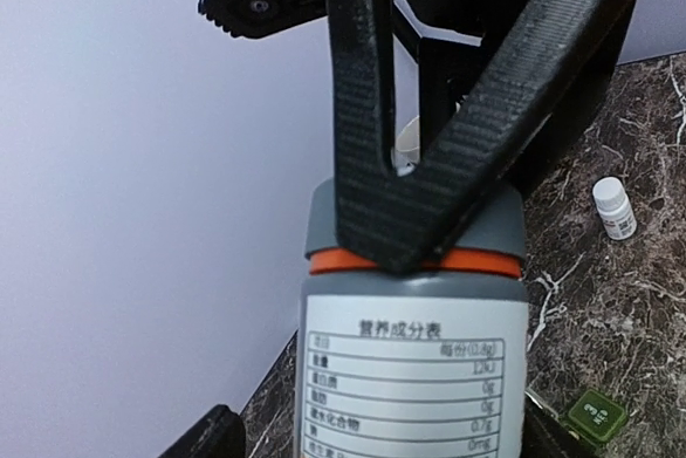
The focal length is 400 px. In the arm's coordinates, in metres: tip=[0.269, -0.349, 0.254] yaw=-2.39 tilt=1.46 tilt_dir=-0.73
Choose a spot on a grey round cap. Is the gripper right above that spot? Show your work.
Grey round cap: pixel (498, 227)
Spot straight below the gripper: (374, 426)
Error right in the image ≈ 0.051 m
Error up in the image ≈ 0.007 m
Image right, in the arm's axes = (cos(yaw), sin(yaw)) = (cos(-2.39), sin(-2.39)) = (-0.731, -0.683)
Image up, in the arm's axes = (-sin(yaw), cos(yaw)) = (0.683, -0.731)
Move = error right × image right + error up × image up = 0.051 × (-0.731, -0.683) + 0.007 × (0.683, -0.731) = (-0.032, -0.040) m
Goal = tip + move = (0.269, -0.349) + (-0.032, -0.040) = (0.237, -0.389) m
Distance to move = √((-0.032)² + (-0.040)²) = 0.051 m
Lined up (within 0.02 m)? 0.051 ≥ 0.02, so no
